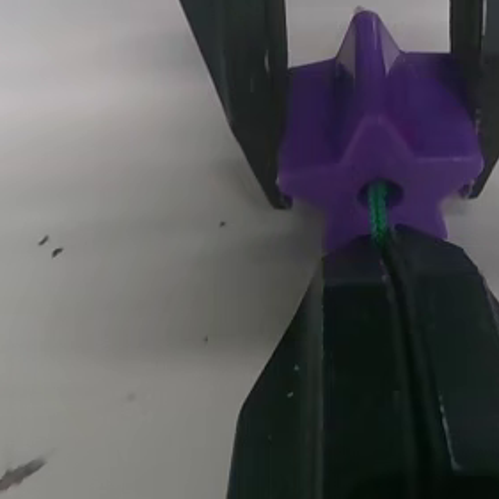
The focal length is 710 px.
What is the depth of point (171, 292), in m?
0.126
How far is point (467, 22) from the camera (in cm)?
11.9
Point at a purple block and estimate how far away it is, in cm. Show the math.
Location: (379, 112)
Edge pixels: (285, 137), (468, 117)
Apparent span = sqrt((468 - 285)^2 + (137 - 117)^2) = 184 px
Actual span ≈ 3.0 cm
Depth = focal length * actual span / apparent span = 710 * 3.0 / 184 = 11.6 cm
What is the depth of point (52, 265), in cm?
13.2
